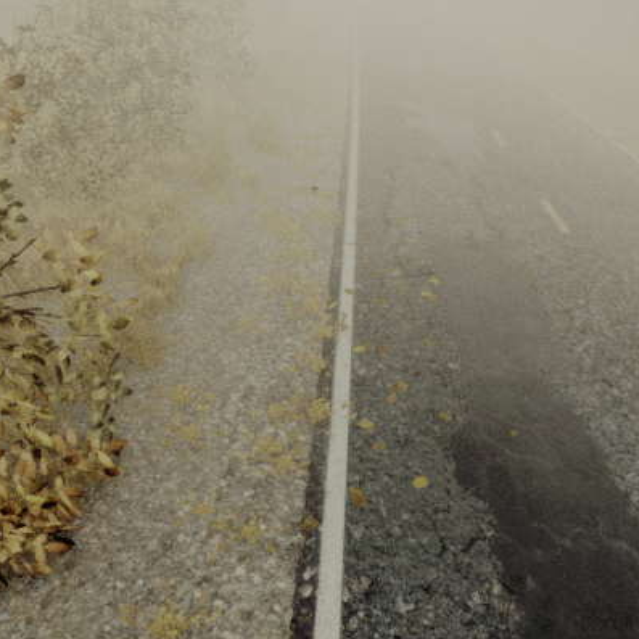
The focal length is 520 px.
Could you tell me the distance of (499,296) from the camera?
6.95 m

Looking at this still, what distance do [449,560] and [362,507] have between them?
0.77m

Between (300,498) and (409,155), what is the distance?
9.56 m

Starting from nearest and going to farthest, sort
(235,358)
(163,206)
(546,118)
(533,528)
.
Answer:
(533,528) → (235,358) → (163,206) → (546,118)

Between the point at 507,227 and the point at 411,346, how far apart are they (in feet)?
13.5

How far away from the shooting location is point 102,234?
7.62 meters

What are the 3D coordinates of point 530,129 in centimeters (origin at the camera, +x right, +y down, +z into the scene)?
(575, -507, 1487)

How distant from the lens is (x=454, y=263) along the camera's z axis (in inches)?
304

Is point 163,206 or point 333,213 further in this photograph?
point 333,213

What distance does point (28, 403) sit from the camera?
2780 mm

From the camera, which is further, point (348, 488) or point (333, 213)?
point (333, 213)

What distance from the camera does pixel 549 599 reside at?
3.41 metres

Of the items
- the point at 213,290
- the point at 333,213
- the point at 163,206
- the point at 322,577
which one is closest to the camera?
the point at 322,577

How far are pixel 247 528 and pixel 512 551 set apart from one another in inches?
80.0

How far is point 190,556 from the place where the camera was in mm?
3709

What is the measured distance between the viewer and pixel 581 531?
153 inches

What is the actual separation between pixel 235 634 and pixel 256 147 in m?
10.8

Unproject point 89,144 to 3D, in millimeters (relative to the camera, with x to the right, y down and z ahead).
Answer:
(-3400, -2530, 7993)

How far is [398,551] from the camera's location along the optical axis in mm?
3689

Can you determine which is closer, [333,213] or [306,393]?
[306,393]

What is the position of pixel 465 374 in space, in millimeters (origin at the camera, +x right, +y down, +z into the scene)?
(1578, 613, 5525)

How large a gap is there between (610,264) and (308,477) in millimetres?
6250

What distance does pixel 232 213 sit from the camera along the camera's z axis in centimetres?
908
